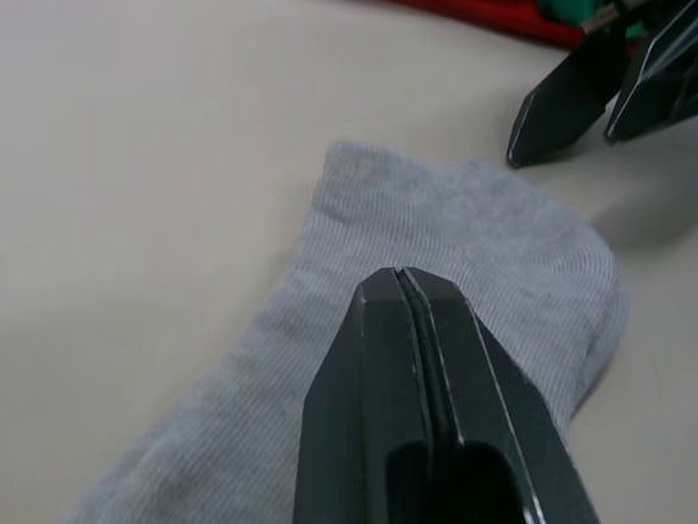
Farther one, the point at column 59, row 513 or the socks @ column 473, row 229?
The socks @ column 473, row 229.
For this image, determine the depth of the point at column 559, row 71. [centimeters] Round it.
21 centimeters.
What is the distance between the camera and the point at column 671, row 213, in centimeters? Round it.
20 centimeters.
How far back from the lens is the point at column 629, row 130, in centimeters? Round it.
16 centimeters.
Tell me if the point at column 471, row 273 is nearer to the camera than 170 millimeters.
Yes.
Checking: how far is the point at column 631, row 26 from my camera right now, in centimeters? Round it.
21 centimeters.
